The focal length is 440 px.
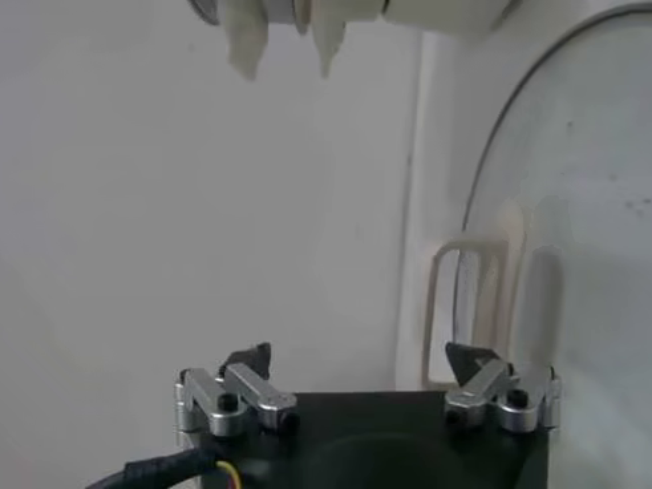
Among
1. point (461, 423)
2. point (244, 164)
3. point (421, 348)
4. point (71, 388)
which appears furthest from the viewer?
point (71, 388)

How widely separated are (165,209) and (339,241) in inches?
10.03

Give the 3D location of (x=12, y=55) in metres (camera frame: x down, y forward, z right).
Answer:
(-0.261, 0.610, -0.434)

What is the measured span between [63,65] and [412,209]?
52.2cm

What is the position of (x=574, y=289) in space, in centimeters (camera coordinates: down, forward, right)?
(2.2, 21.0, 12.2)

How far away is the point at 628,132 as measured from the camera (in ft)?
0.59

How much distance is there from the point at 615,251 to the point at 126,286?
24.78 inches

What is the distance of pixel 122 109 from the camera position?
2.021 feet

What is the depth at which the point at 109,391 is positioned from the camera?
67.1 cm

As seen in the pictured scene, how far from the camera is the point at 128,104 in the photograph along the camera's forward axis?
0.61 m

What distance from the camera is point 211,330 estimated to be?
65.4 cm

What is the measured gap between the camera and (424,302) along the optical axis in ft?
1.64

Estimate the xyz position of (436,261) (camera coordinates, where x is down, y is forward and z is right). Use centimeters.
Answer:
(1.7, 44.9, 11.4)

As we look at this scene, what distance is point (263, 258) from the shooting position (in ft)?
2.10

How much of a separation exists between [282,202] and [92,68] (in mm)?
320

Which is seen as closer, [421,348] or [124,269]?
[421,348]

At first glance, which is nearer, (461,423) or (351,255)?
(461,423)

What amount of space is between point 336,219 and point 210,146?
20.6cm

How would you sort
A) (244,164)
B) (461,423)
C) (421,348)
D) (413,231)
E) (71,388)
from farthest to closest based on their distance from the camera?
(71,388), (244,164), (413,231), (421,348), (461,423)

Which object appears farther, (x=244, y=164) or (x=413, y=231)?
(x=244, y=164)

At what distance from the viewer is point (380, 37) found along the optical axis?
0.60 meters

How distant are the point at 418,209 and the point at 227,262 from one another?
11.21 inches

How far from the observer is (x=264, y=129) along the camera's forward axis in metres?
0.61
